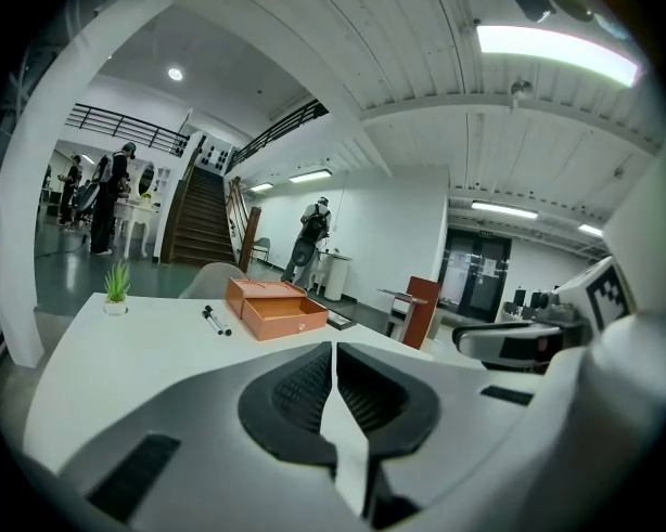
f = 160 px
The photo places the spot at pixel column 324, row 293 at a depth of 279 centimetres.
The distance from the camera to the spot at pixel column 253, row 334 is 37 centimetres.
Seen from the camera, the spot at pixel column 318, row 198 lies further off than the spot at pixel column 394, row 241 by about 96 centimetres.
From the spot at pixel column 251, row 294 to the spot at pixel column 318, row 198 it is 348 centimetres.
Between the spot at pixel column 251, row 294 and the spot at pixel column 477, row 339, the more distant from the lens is the spot at pixel column 251, row 294.
